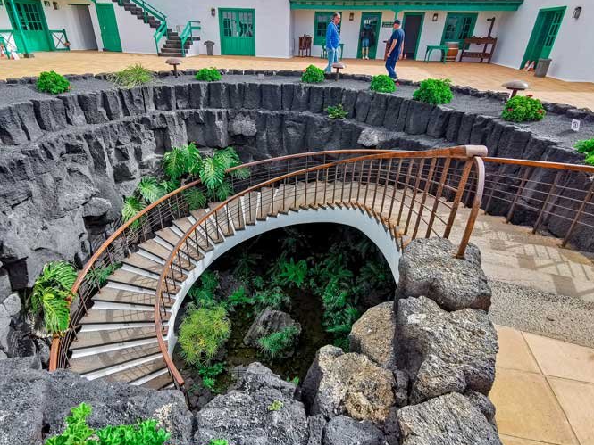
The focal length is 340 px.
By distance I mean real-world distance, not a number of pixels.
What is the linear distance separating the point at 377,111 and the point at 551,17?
31.8 feet

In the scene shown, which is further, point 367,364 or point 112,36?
point 112,36

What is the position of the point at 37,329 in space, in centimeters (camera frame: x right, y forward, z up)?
(-483, 623, -198)

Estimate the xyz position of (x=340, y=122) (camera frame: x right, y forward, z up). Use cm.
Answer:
(122, 949, 284)

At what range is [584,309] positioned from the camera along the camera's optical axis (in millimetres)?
3281

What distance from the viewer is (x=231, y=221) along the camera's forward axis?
8.09m

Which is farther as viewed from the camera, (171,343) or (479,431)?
(171,343)

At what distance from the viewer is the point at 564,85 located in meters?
11.2

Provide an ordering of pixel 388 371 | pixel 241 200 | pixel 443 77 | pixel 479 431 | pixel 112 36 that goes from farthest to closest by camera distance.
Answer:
pixel 112 36 → pixel 443 77 → pixel 241 200 → pixel 388 371 → pixel 479 431

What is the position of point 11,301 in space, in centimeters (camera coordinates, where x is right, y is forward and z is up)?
(-503, 584, -139)

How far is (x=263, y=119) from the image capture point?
1015cm

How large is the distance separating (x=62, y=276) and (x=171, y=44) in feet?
41.4

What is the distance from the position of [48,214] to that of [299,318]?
5.82 meters

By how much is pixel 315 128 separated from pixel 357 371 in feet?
26.1

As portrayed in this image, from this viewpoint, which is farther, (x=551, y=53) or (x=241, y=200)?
(x=551, y=53)

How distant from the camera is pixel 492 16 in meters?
15.8

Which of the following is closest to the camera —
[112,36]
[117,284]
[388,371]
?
[388,371]

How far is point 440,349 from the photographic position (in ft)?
8.21

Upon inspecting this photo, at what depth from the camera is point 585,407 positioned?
2.53 metres

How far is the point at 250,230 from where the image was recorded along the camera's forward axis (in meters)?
7.79

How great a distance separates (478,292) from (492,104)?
24.4 ft

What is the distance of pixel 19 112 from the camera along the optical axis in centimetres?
656

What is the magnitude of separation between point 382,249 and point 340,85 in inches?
269
